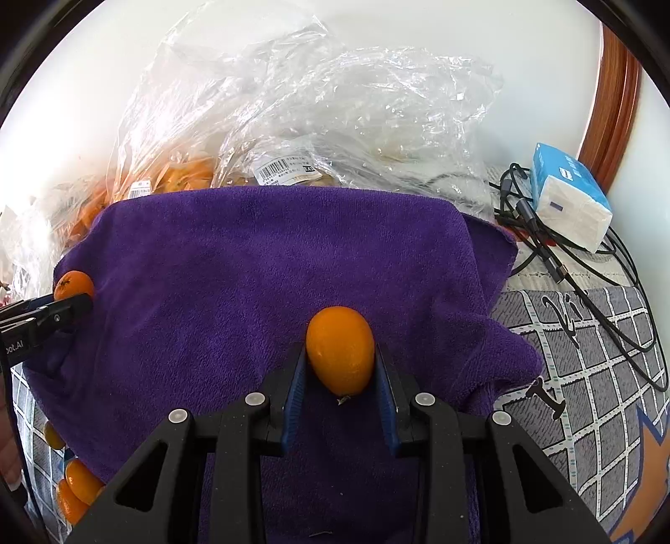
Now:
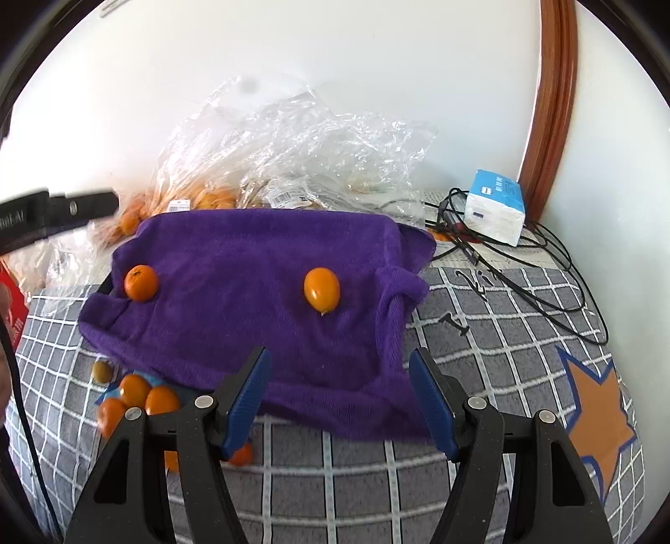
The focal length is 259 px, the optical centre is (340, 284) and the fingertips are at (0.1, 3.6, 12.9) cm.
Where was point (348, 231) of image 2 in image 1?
[383, 224]
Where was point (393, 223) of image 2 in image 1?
[458, 214]
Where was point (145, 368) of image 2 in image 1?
[86, 455]
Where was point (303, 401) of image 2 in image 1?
out of view
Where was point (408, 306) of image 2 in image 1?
[500, 389]
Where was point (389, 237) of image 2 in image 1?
[455, 241]
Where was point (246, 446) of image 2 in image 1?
out of view
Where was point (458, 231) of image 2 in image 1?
[537, 228]
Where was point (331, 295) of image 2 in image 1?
[359, 363]
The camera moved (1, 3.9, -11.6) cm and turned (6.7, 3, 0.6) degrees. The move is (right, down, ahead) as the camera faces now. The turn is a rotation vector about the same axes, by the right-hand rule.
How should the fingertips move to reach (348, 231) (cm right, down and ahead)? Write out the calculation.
In image 1: (383, 224)
Lens distortion: small
Corrected for the turn = (383, 224) rotated by (-6.7, -3, -0.6) degrees = (368, 255)
Parallax in y = 255 - 231 = 24 px
Pixels from centre = 255 - 284 = -29 px
Depth = (focal length * move down - pixels from centre * move ahead) / parallax = (259 * 3.9 - (-29) * (-11.6)) / 24 = (1010.1 - 336.4) / 24 = 673.7 / 24 = 28.1 cm
Right of the camera ≈ 0.8 cm
Down from the camera ≈ -5.9 cm
Offset = (right, down, depth) - fingertips = (0.8, -5.9, 28.1) - (0.1, 3.6, 12.9) = (0.7, -9.5, 15.2) cm
Is that point where the fingertips would close? no
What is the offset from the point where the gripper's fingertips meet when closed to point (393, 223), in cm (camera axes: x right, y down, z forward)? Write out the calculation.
In image 1: (458, 214)
Lens distortion: too large to triangulate
Estimated depth ≈ 27.1 cm
Right of the camera ≈ 5.7 cm
Down from the camera ≈ -6.7 cm
Offset = (right, down, depth) - fingertips = (5.7, -6.7, 27.1) - (0.1, 3.6, 12.9) = (5.6, -10.3, 14.2) cm
Is that point where the fingertips would close? no
